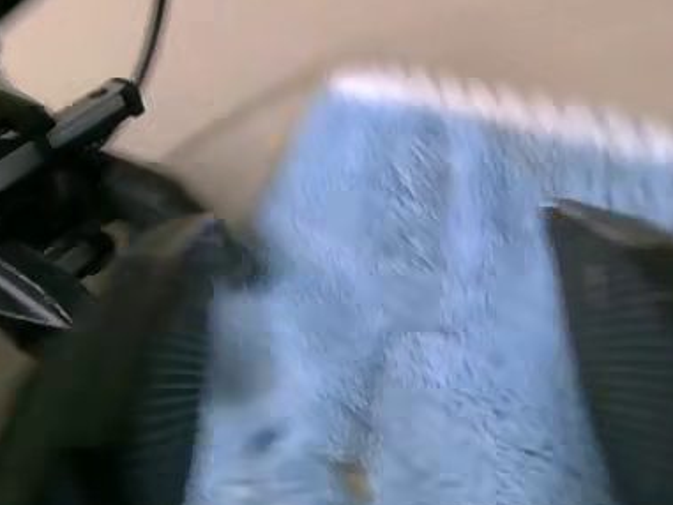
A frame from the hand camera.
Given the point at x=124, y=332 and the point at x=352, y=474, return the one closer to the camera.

The point at x=124, y=332

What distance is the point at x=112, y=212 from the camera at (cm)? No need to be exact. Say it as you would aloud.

Twenty-one centimetres

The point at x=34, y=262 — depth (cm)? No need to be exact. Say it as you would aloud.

Seventeen centimetres

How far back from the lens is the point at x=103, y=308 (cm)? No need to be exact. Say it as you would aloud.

Seven centimetres

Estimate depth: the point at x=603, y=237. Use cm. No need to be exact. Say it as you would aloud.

Nine centimetres

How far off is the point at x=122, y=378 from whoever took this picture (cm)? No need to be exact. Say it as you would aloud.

Seven centimetres

